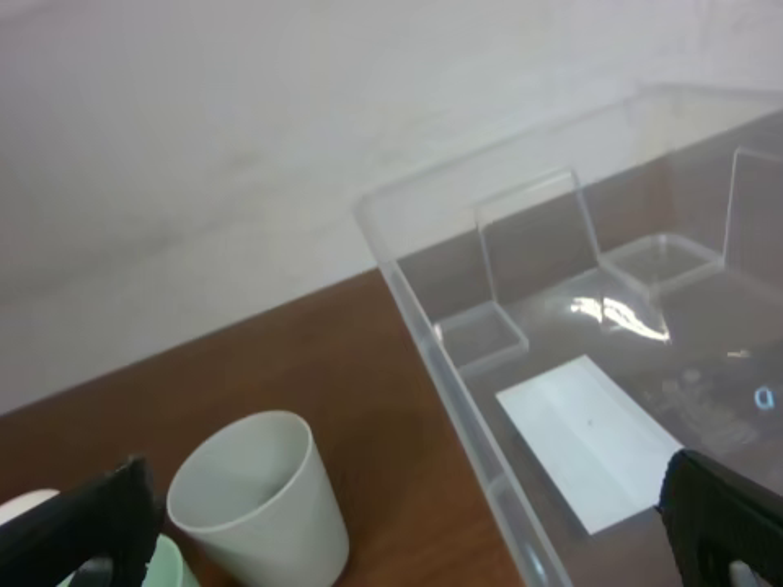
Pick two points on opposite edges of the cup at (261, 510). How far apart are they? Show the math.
Physical size ≈ 6.6 cm
Edges: (192, 536), (328, 486)
Size in the image = √((328 - 192)² + (536 - 486)²) = 145 px
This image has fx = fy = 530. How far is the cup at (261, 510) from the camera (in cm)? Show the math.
Depth = focal length × physical size / size in the image = 530 × 6.6 / 145 = 24.1 cm
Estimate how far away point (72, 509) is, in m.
0.073
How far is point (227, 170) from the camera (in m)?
0.564
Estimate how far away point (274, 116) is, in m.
0.554
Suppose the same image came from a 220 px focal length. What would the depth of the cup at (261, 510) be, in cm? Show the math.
Depth = focal length × physical size / size in the image = 220 × 6.6 / 145 = 10.0 cm
